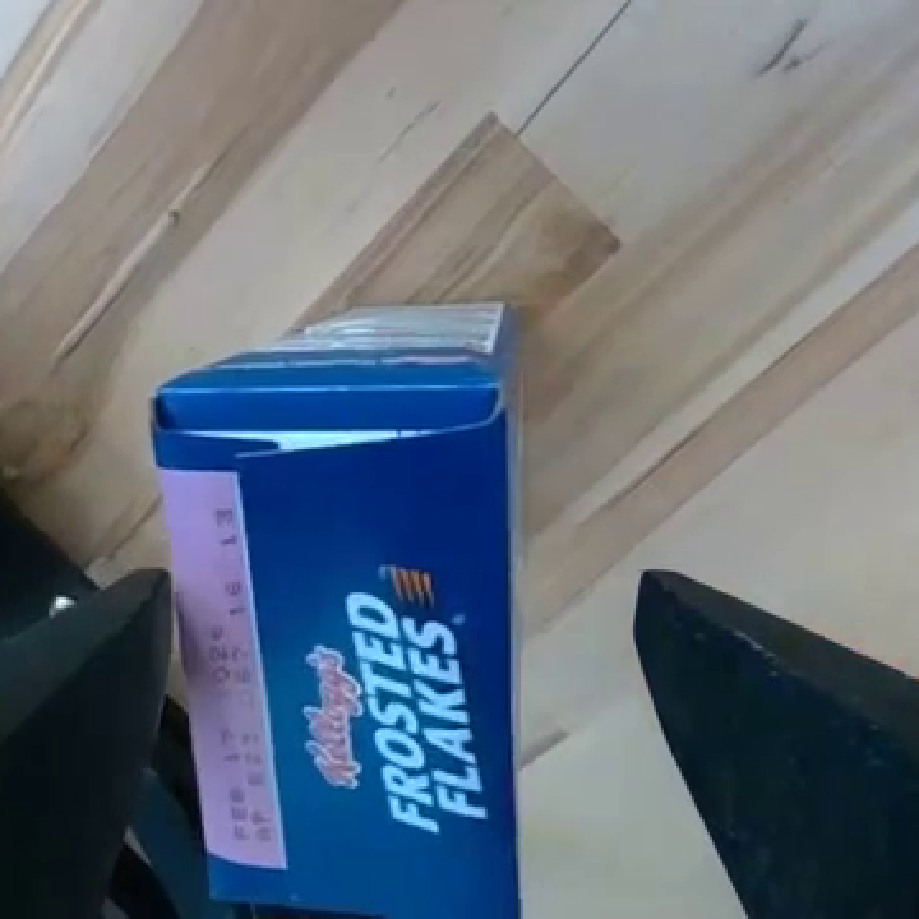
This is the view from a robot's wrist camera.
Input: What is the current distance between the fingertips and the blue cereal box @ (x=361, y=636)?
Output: 1.6 cm
